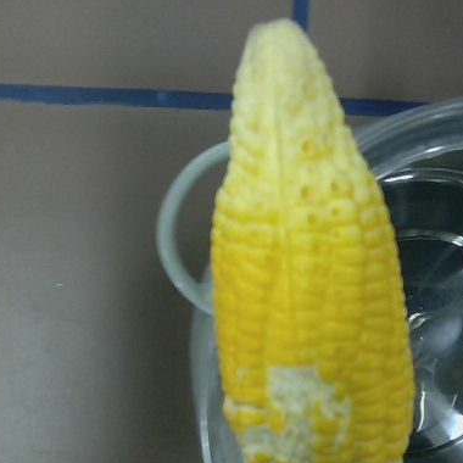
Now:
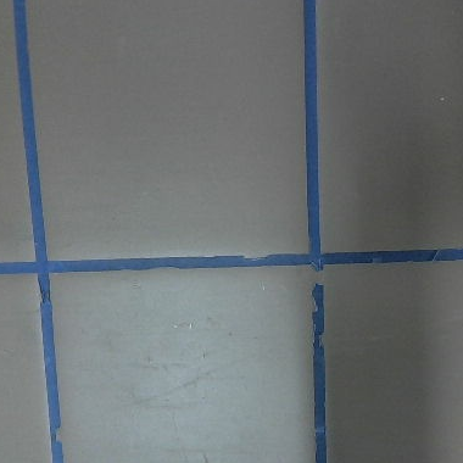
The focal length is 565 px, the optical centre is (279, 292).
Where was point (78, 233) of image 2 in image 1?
out of view
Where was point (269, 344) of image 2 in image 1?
out of view
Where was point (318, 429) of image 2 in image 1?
out of view
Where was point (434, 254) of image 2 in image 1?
out of view
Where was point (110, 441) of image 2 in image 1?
out of view
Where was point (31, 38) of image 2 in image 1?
out of view
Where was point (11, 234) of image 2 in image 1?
out of view
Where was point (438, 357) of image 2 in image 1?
out of view
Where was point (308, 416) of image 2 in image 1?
out of view
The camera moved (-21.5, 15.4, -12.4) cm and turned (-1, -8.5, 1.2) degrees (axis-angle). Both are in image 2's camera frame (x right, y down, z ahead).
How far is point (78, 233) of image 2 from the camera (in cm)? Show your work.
Same point in image 1: out of view, so can't triangulate
Depth by eye ≈ 48.7 cm
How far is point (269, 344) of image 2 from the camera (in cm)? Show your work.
Same point in image 1: out of view, so can't triangulate
Depth by eye ≈ 50.0 cm
